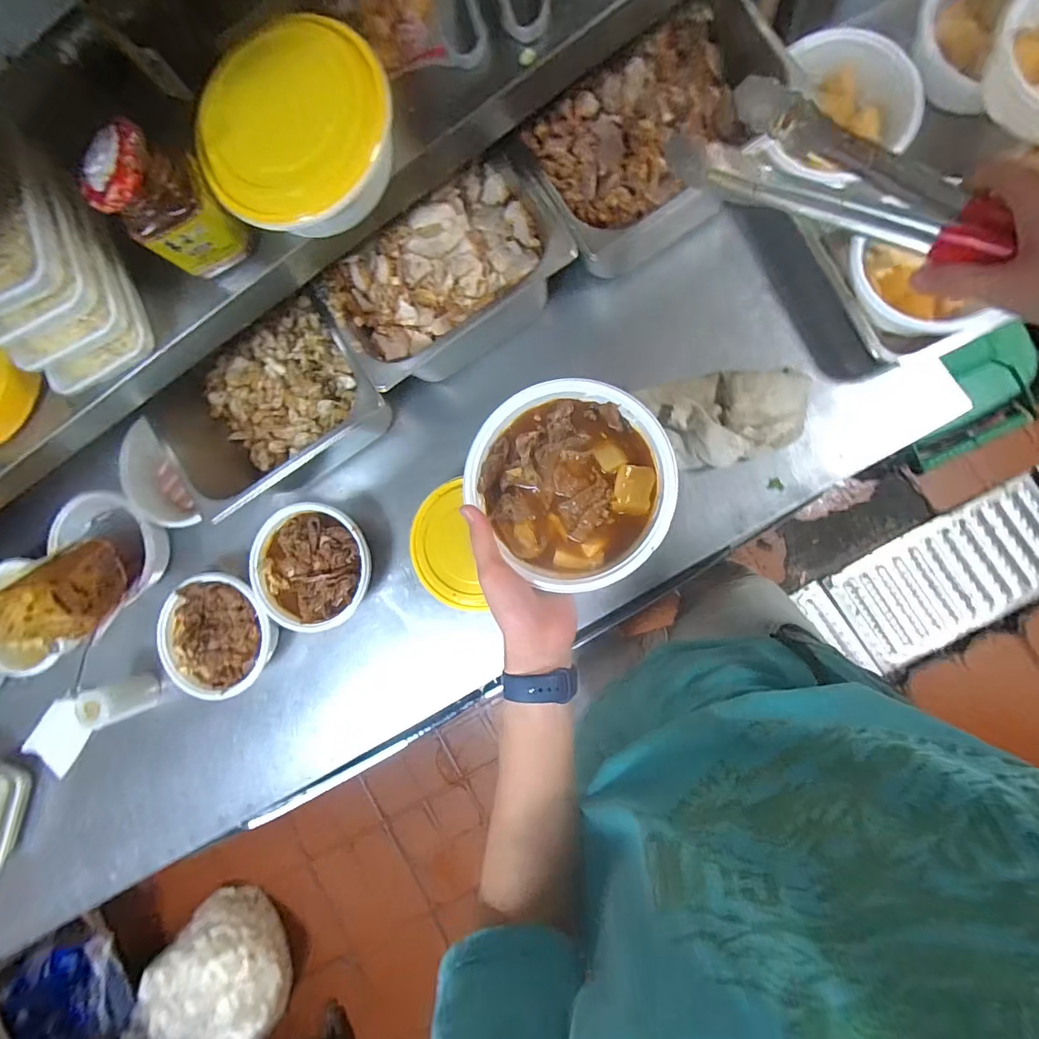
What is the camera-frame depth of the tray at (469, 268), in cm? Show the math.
Edge pixels: (351, 346), (551, 206)
Physical size across the view ≈ 29.7 cm
Size in pixels = sqrt((551 - 351)^2 + (346 - 206)^2) = 244 px
Focal length ≈ 490 px
Distance = focal length * physical size / size in pixels = 490 * 29.7 / 244 = 59.6 cm
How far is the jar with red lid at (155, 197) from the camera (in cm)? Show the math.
Edge pixels: (87, 148), (248, 255)
Physical size across the view ≈ 16.5 cm
Size in pixels = sqrt((248 - 87)^2 + (255 - 148)^2) = 193 px
Distance = focal length * physical size / size in pixels = 490 * 16.5 / 193 = 41.9 cm
